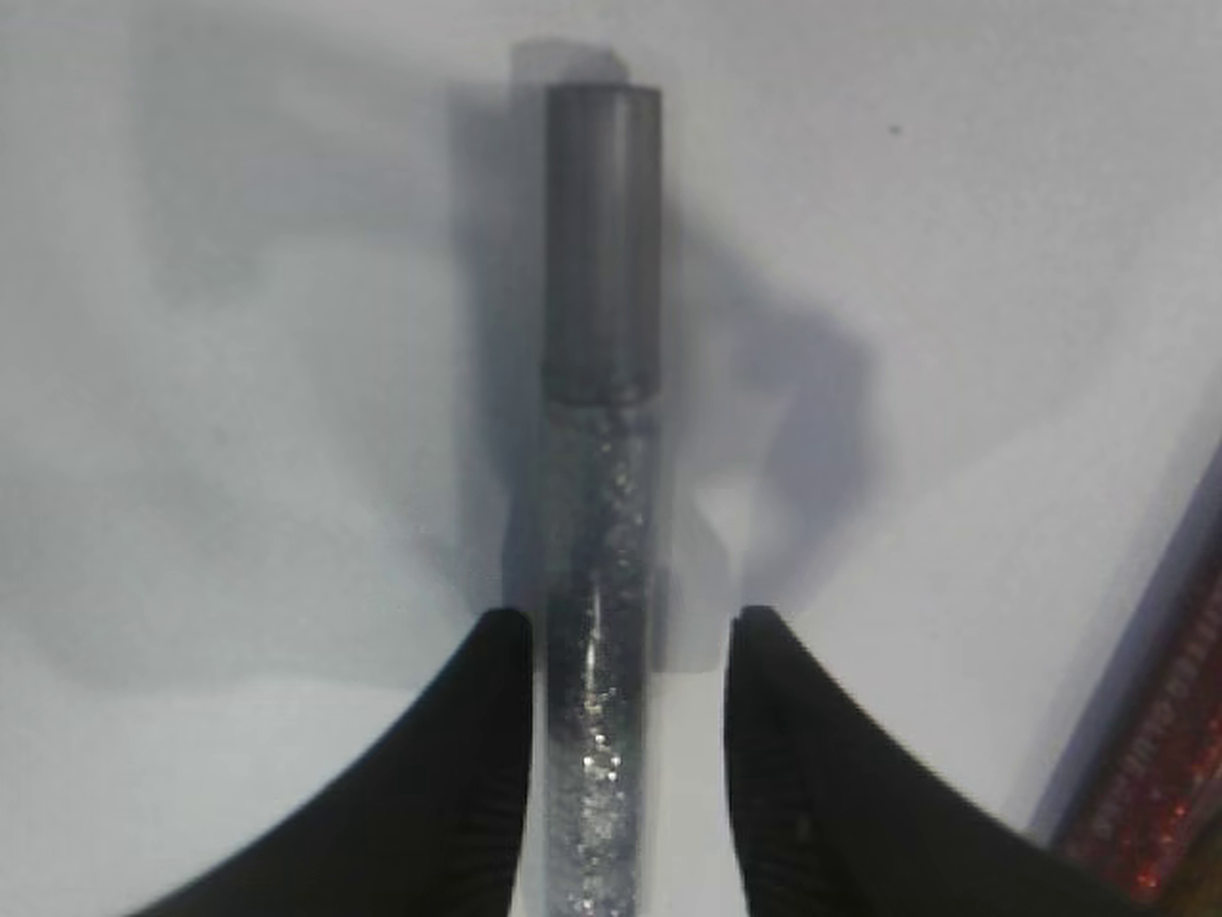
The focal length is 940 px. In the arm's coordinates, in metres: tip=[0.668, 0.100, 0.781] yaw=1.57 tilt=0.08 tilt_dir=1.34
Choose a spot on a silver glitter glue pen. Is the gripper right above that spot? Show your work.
Silver glitter glue pen: at (604, 128)
Spot straight below the gripper: (632, 704)
Gap right in the picture ≈ -0.003 m
Gap up in the picture ≈ 0.070 m
Picture right, in the arm's axes = (cos(yaw), sin(yaw)) = (cos(1.57), sin(1.57)) = (0.001, 1.000)
Picture up, in the arm's axes = (-sin(yaw), cos(yaw)) = (-1.000, 0.001)
Move = gap right · picture right + gap up · picture up = -0.003 · (0.001, 1.000) + 0.070 · (-1.000, 0.001) = (-0.070, -0.003) m
Goal = tip + move = (0.668, 0.100) + (-0.070, -0.003) = (0.598, 0.097) m
Distance to move = √((-0.070)² + (-0.003)²) = 0.070 m
Lined up (within 0.02 m)? 0.070 ≥ 0.02, so no
